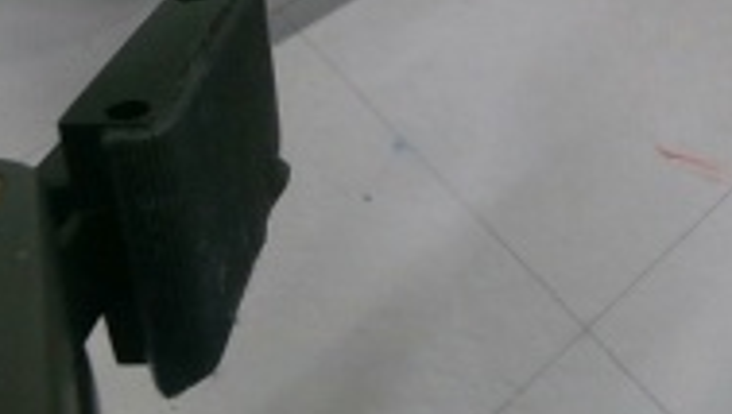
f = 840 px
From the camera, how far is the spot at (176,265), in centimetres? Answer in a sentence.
From the lens, the spot at (176,265) is about 8.7 cm away.

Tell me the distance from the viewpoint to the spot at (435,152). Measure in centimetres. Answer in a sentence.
The camera sees the spot at (435,152) at a depth of 16.5 cm.

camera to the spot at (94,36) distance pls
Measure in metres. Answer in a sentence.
From the viewpoint of this photo, the spot at (94,36) is 0.180 m away.

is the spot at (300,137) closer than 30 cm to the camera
yes

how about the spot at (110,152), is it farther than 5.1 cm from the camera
yes

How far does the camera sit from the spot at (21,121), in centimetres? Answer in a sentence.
The spot at (21,121) sits 17.1 cm from the camera.

